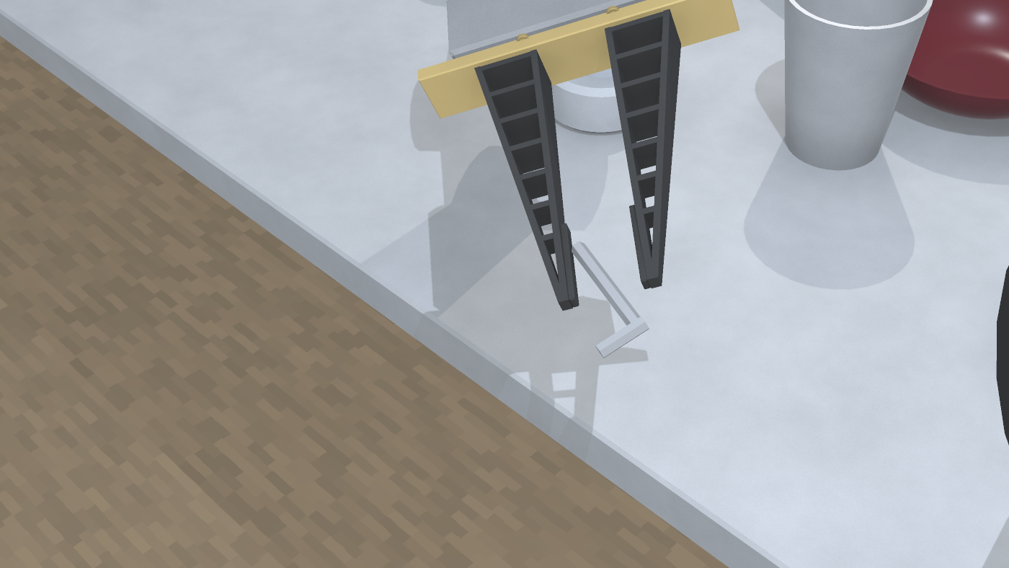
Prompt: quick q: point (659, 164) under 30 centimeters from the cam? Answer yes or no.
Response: no

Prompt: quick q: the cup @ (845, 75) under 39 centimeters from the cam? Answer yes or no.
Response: no

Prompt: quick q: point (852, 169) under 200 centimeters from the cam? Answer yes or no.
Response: yes

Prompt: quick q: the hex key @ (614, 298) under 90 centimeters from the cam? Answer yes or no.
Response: yes

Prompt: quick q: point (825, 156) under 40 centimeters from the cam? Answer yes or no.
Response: no

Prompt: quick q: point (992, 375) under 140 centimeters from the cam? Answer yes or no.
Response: yes

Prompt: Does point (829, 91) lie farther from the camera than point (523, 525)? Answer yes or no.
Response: no

